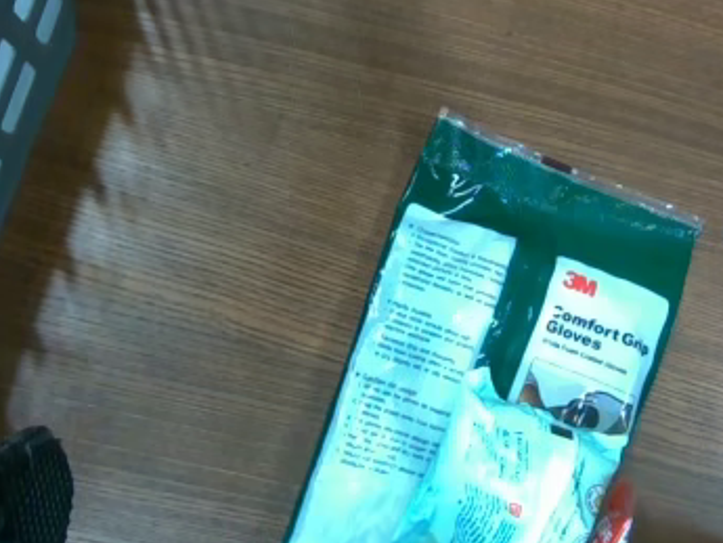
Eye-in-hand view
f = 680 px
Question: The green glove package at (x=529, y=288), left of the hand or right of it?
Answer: Right.

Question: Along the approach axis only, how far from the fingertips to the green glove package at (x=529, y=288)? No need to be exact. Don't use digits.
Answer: Nineteen centimetres.

